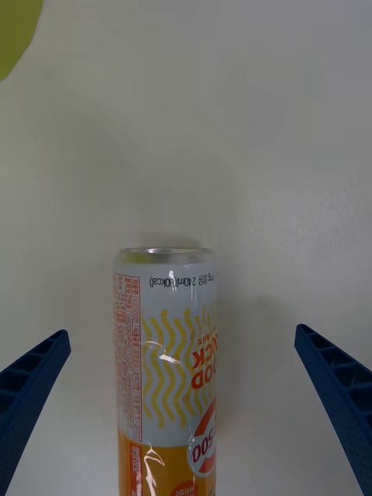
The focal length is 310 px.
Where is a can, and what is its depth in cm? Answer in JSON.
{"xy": [167, 363], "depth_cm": 13.5}
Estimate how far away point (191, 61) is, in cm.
17.4
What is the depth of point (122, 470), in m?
0.148
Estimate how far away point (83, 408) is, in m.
0.192
